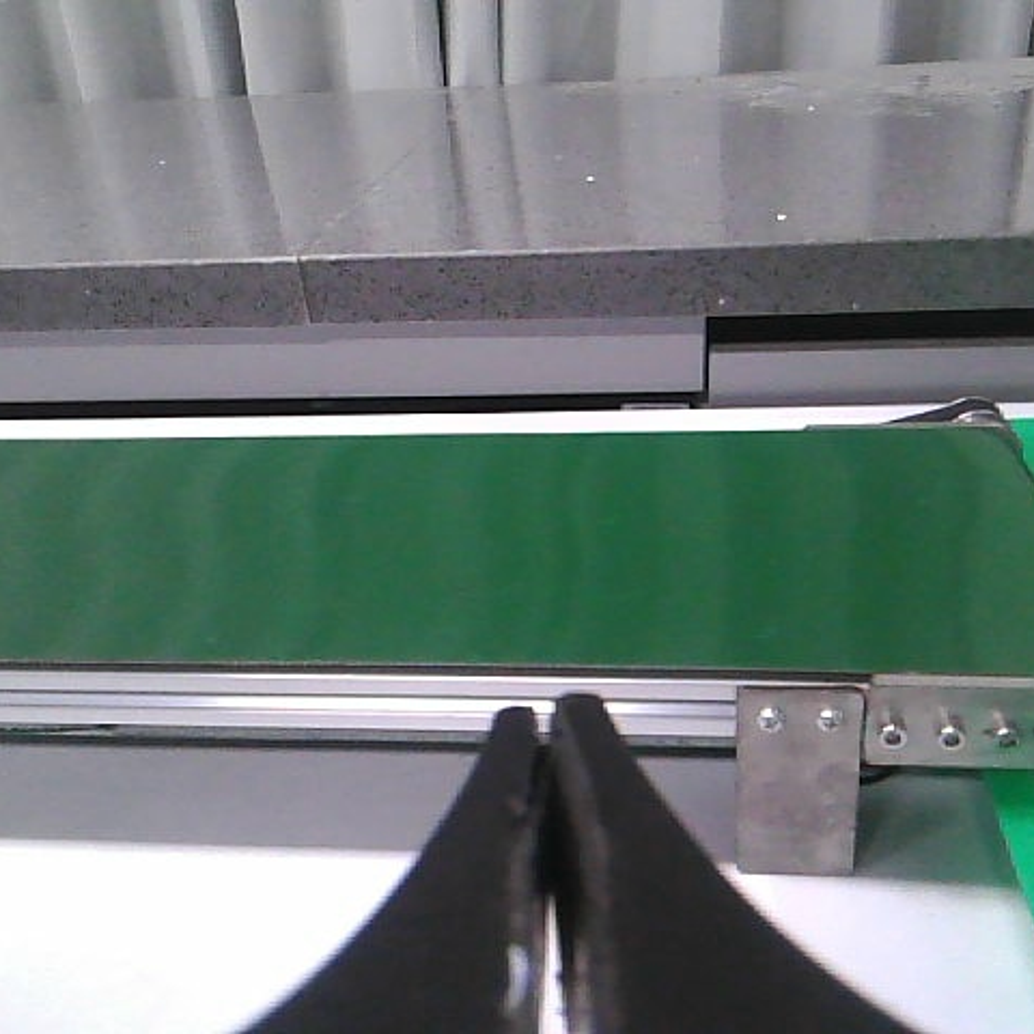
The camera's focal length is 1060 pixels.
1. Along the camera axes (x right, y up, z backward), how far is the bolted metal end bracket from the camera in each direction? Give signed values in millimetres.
(70, -65, -290)
